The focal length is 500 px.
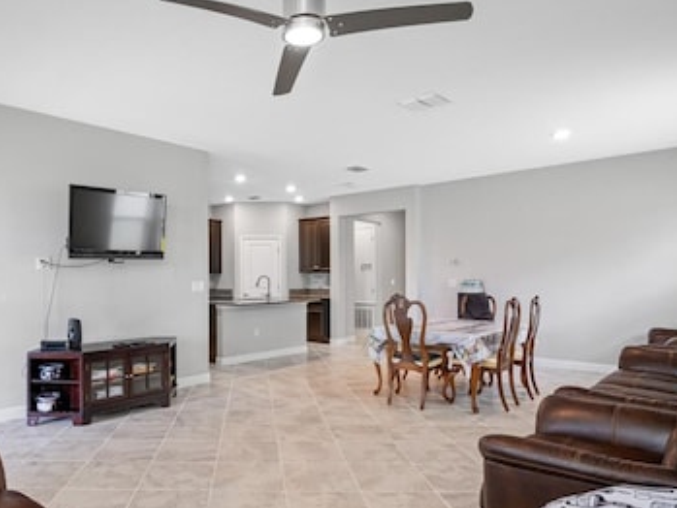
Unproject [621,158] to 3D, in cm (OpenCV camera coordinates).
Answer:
(329, -113, 695)

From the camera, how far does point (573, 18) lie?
10.3 feet

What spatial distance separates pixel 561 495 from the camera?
1881mm

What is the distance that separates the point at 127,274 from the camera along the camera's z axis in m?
4.65

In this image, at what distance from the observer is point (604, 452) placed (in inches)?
90.5

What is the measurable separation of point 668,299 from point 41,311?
6.84 metres

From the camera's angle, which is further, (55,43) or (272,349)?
(272,349)

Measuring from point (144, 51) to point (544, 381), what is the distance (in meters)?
5.63

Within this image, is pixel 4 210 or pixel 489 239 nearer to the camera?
pixel 4 210

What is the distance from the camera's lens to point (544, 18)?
3091mm

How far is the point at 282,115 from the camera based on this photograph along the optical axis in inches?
175

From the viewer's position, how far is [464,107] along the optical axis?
4.56 meters

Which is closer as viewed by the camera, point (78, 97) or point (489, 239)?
point (78, 97)

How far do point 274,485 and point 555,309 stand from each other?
214 inches

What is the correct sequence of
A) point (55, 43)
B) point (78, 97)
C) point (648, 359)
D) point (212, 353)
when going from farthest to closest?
1. point (212, 353)
2. point (648, 359)
3. point (78, 97)
4. point (55, 43)

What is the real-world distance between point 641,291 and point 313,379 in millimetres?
4035

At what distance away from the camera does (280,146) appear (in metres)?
5.50

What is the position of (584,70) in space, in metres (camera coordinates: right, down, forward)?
(1.61, -1.24, 3.92)

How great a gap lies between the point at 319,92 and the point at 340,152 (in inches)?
76.1

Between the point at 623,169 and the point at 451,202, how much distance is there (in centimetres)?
208

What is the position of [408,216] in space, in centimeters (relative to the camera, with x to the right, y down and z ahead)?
(99, -57, 831)

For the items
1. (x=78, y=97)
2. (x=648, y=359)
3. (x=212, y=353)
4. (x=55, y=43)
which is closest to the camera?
(x=55, y=43)

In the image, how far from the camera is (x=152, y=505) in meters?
2.49
